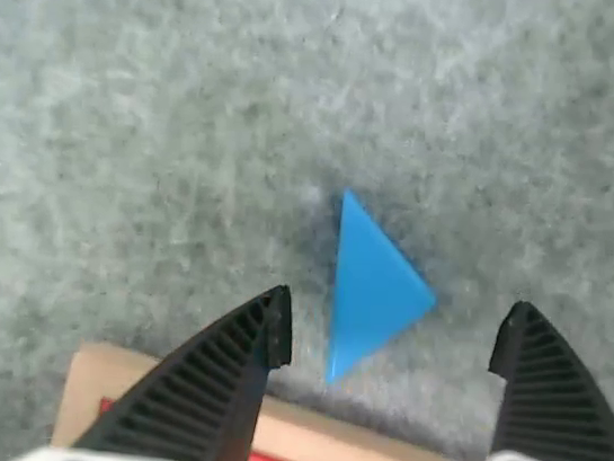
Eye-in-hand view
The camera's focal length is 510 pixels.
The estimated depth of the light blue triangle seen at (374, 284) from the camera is 4.8 in.
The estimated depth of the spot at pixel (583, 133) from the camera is 4.7 in.
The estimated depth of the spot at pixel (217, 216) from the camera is 5.1 in.
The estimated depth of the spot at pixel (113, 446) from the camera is 3.1 in.
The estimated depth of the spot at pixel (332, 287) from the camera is 5.2 in.
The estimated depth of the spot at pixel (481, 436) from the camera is 5.3 in.
